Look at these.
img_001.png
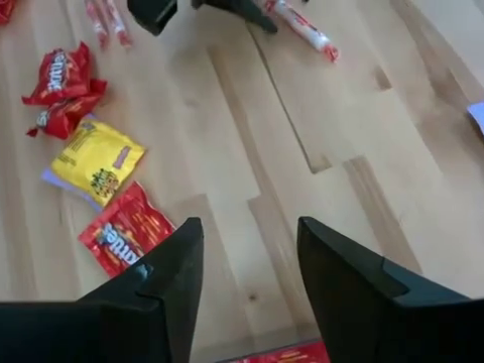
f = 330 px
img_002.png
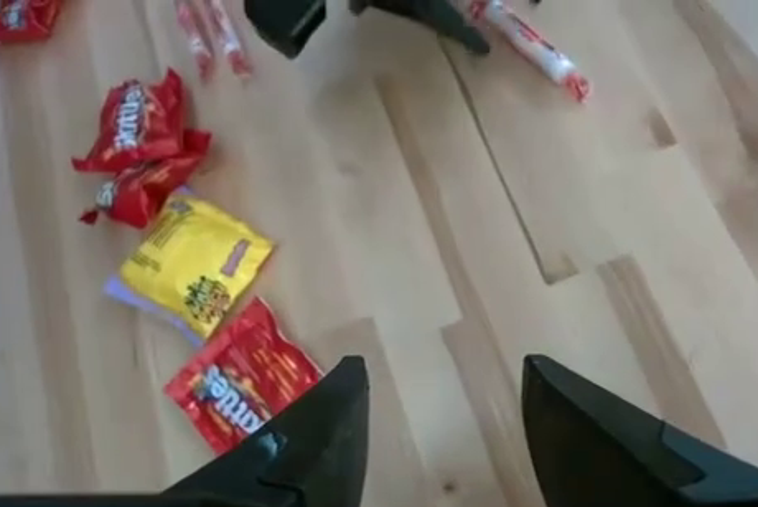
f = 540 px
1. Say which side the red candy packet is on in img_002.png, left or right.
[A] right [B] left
B
